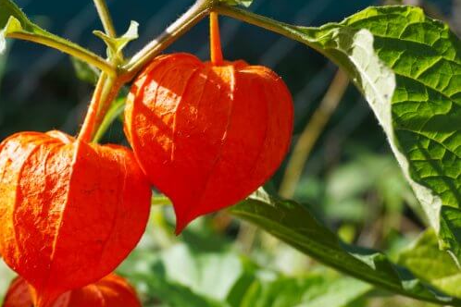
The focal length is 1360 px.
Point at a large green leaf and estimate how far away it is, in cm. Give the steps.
Pixel: (402, 96)
Opposite edges: (354, 15), (459, 259)
Size in the image = √((459 − 354)² + (259 − 15)²) = 266 px
Real size ≈ 7.6 cm
Depth = focal length × real size / size in the image = 1360 × 7.6 / 266 = 38.9 cm
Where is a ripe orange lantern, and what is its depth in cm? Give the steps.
Pixel: (208, 128)
Opposite edges: (149, 178), (273, 73)
Size in the image = √((273 − 149)² + (178 − 73)²) = 162 px
Real size ≈ 4.6 cm
Depth = focal length × real size / size in the image = 1360 × 4.6 / 162 = 38.6 cm
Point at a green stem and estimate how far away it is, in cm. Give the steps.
Pixel: (66, 49)
Opposite edges: (9, 32), (114, 67)
Size in the image = √((114 − 9)² + (67 − 32)²) = 111 px
Real size ≈ 3.3 cm
Depth = focal length × real size / size in the image = 1360 × 3.3 / 111 = 40.4 cm
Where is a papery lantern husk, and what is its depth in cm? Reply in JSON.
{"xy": [64, 209], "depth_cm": 37.7}
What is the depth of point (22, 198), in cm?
38.1
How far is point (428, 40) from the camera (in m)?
0.390
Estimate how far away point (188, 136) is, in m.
0.379
